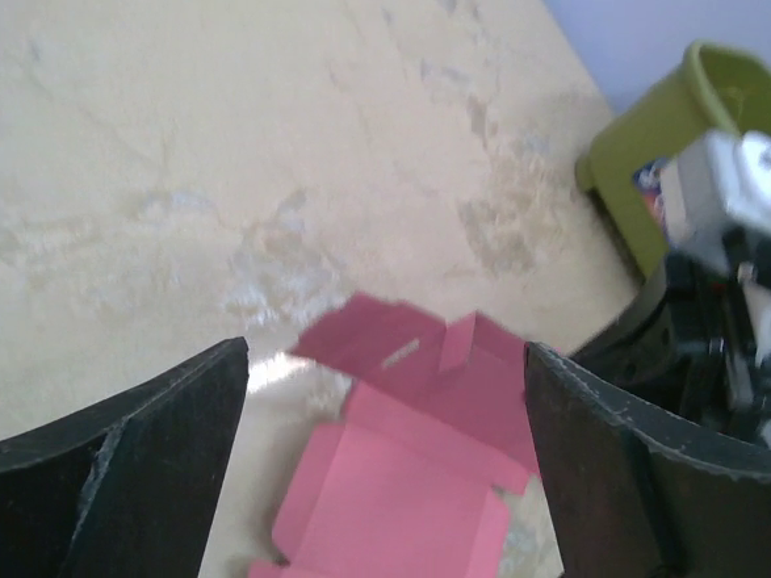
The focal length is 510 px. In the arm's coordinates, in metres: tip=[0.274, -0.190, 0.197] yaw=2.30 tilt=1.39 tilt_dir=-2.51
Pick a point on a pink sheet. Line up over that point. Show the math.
Pink sheet: at (369, 509)
Where the gripper would land: (235, 455)
Error right in the picture ≈ 0.081 m
Error up in the picture ≈ -0.024 m
Picture right, in the arm's axes = (cos(yaw), sin(yaw)) = (cos(2.30), sin(2.30)) = (-0.666, 0.746)
Picture up, in the arm's axes = (-sin(yaw), cos(yaw)) = (-0.746, -0.666)
Move = error right × picture right + error up × picture up = 0.081 × (-0.666, 0.746) + (-0.024) × (-0.746, -0.666) = (-0.036, 0.076) m
New position = tip + move = (0.274, -0.190) + (-0.036, 0.076) = (0.238, -0.114) m
Length of the move = √((-0.036)² + 0.076²) = 0.084 m
Already lined up (within 0.02 m)? 0.084 ≥ 0.02, so no
